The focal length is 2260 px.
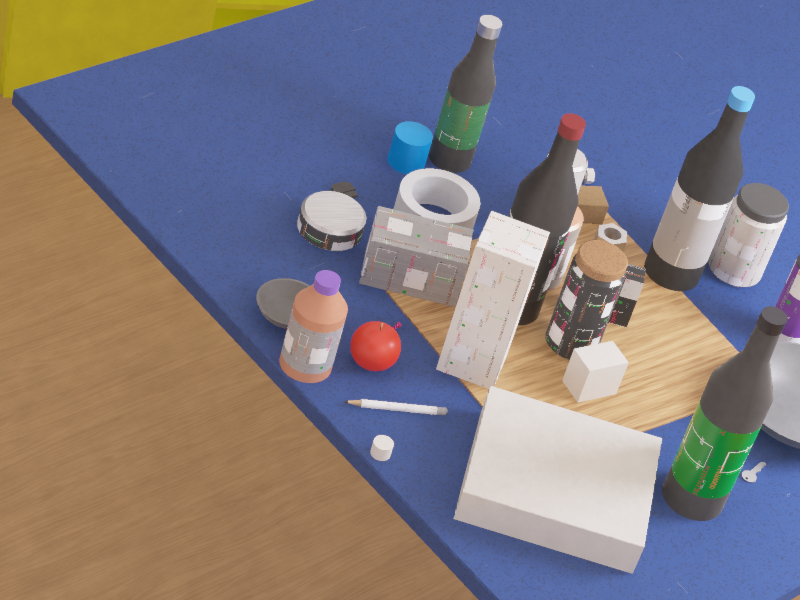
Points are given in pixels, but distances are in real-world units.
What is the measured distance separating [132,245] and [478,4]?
43.27 inches

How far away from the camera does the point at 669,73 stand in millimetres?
3334

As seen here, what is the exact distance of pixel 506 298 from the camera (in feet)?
8.701

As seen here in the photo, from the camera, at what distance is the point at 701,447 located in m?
2.595

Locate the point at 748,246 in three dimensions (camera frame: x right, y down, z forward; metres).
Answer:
(0.455, -0.070, 2.947)

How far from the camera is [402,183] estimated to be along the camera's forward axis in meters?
2.925

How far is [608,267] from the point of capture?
2.727m

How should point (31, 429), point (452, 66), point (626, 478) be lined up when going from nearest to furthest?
point (626, 478), point (452, 66), point (31, 429)

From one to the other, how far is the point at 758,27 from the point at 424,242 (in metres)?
0.919

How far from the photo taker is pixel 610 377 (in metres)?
2.759

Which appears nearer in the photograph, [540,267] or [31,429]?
[540,267]

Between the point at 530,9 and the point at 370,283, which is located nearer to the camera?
the point at 370,283

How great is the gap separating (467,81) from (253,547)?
42.92 inches

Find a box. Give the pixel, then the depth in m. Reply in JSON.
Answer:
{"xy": [492, 299], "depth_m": 2.659}

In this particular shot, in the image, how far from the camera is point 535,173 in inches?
107.20

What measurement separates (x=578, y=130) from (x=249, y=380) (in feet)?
4.818

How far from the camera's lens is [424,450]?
8.695 ft

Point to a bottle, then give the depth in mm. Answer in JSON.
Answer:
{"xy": [700, 200], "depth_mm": 2862}

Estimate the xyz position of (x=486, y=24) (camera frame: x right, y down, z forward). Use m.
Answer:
(0.112, -0.355, 2.911)
